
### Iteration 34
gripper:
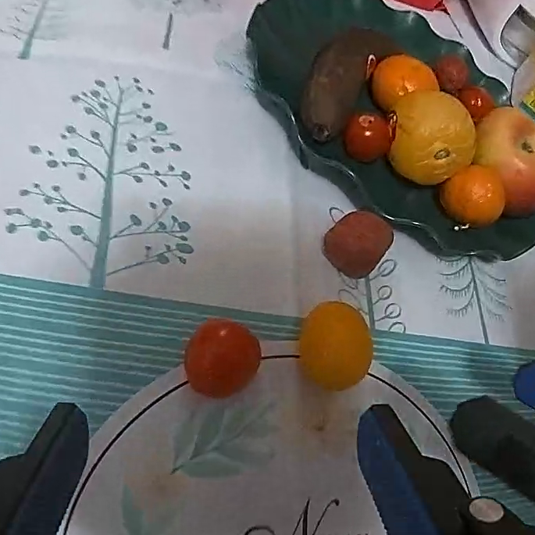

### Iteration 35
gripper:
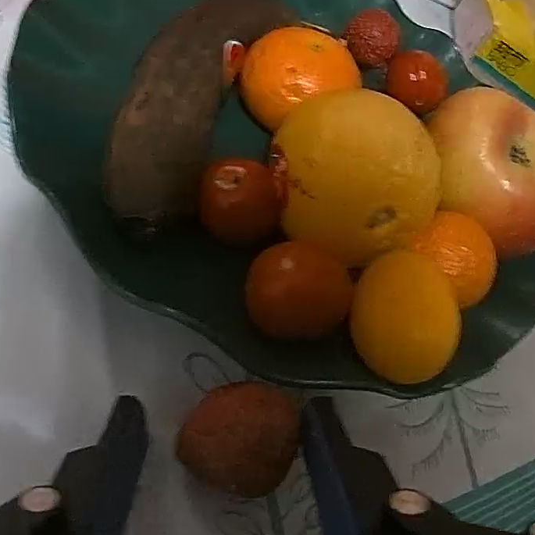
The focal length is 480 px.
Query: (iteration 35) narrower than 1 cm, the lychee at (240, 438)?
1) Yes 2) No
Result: 2
